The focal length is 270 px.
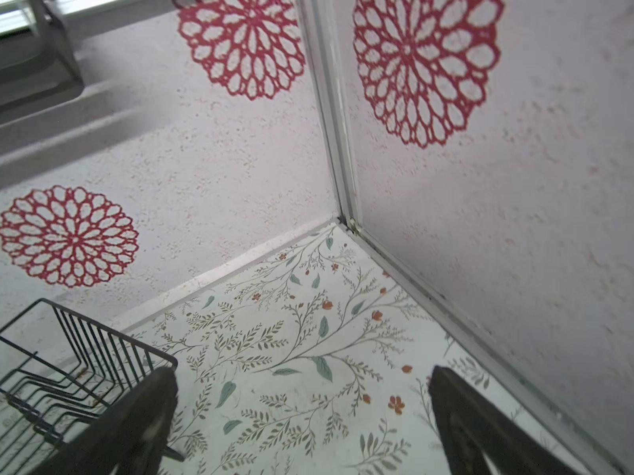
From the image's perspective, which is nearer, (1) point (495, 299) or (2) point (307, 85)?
(1) point (495, 299)

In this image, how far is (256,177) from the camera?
1.601 ft

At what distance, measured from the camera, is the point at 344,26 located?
368 mm

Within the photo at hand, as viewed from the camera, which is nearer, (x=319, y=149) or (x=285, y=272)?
(x=285, y=272)

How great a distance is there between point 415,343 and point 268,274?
265 millimetres

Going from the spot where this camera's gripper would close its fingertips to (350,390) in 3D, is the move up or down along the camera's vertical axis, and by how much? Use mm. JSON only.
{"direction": "down", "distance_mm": 117}

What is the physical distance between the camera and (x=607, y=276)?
0.220 metres

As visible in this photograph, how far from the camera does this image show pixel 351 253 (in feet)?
1.564

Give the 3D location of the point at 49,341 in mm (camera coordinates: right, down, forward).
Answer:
(-477, 173, 452)

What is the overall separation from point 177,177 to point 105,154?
0.099m

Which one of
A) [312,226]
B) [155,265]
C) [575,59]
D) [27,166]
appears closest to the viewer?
[575,59]

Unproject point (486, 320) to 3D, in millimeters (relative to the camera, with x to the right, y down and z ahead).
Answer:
(226, 103, 370)

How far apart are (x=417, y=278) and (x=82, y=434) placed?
0.460 m

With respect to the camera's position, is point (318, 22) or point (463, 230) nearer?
point (463, 230)

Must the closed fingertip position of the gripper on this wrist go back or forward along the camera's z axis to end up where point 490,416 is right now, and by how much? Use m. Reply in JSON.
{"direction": "back", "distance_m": 0.023}

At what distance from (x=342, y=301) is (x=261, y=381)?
153 mm

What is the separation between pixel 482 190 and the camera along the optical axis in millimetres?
290

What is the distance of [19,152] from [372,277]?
20.34 inches

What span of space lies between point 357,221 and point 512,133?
1.193ft

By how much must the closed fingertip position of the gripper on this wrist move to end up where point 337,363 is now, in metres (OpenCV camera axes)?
(0.030, 0.100, 0.246)

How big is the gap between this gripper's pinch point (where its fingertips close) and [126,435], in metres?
0.054

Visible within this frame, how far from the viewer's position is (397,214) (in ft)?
1.502

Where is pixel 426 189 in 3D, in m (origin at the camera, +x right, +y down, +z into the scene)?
(0.147, -0.062, 0.366)

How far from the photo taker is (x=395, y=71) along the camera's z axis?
0.324 meters

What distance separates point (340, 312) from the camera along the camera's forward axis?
0.396 m

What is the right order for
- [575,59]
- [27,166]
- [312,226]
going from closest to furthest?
[575,59] < [27,166] < [312,226]

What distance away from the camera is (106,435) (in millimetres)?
63
